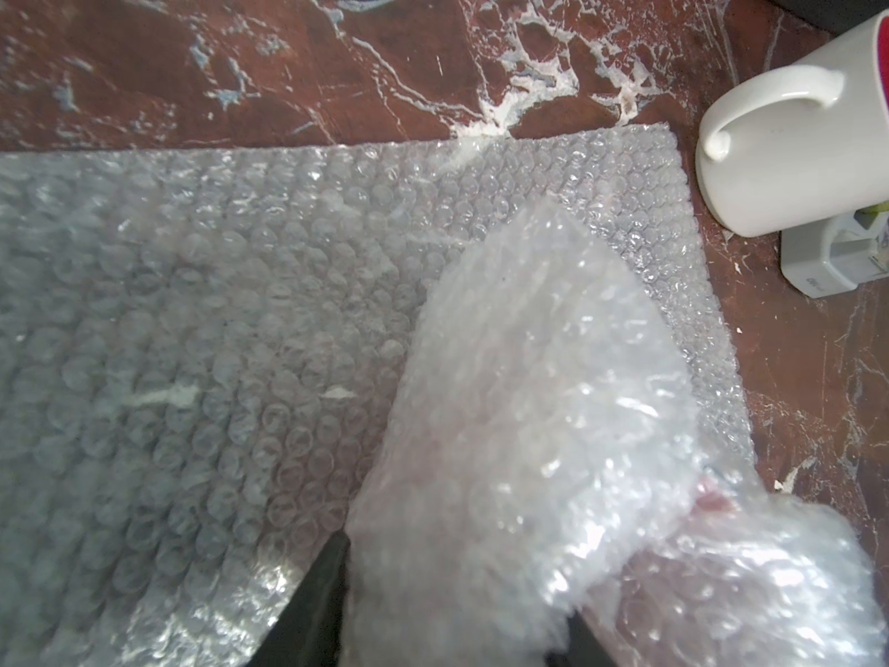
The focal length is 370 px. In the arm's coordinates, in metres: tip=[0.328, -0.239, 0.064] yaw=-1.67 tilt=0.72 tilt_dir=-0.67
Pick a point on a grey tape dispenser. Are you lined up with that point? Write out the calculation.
Grey tape dispenser: at (839, 260)
Going straight down, the gripper lands at: (368, 492)
Error right in the picture ≈ 0.317 m
Error up in the picture ≈ 0.112 m
Picture right, in the arm's axes = (cos(yaw), sin(yaw)) = (cos(-1.67), sin(-1.67)) = (-0.099, -0.995)
Picture up, in the arm's axes = (-sin(yaw), cos(yaw)) = (0.995, -0.099)
Move = error right × picture right + error up × picture up = 0.317 × (-0.099, -0.995) + 0.112 × (0.995, -0.099) = (0.080, -0.327) m
Goal = tip + move = (0.328, -0.239) + (0.080, -0.327) = (0.408, -0.566) m
Length of the move = √(0.080² + (-0.327)²) = 0.337 m
Lined up (within 0.02 m)? 0.337 ≥ 0.02, so no
